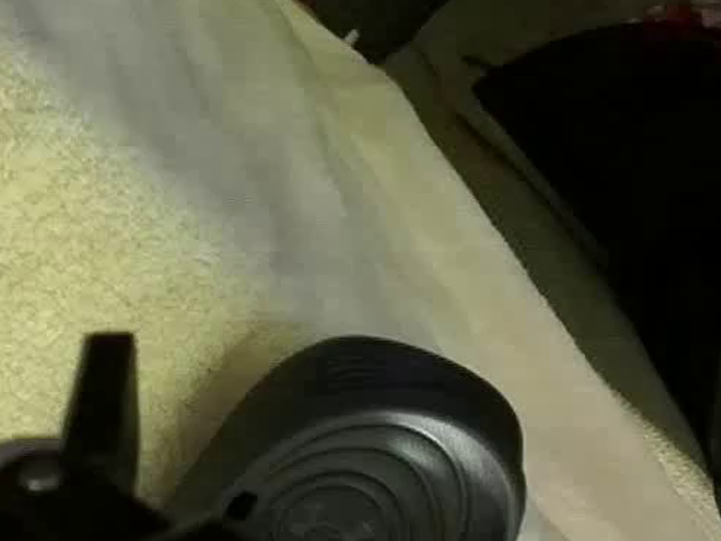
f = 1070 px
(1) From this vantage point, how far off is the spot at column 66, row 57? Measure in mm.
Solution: 265 mm
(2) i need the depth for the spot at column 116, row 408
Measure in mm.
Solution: 131 mm
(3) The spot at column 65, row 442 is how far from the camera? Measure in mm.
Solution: 123 mm
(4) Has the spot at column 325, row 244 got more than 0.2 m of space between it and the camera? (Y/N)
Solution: Y
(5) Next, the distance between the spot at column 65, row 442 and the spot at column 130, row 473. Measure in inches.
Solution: 0.6 in
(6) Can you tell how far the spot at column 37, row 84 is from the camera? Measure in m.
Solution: 0.255 m
